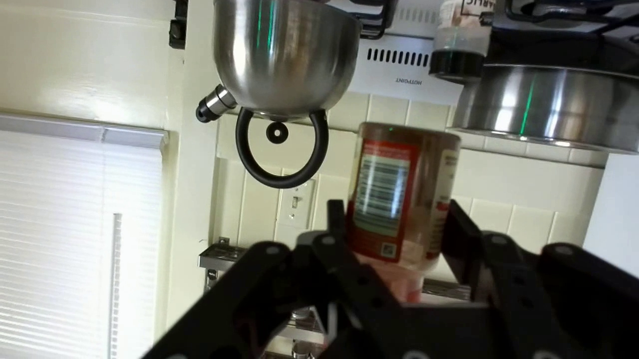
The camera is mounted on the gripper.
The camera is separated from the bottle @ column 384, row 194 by 0.140 m.
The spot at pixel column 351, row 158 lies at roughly 0.787 m from the camera.
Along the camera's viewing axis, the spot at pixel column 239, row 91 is 0.449 m out.
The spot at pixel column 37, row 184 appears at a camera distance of 1.007 m.
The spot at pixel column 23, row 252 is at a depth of 1.043 m.
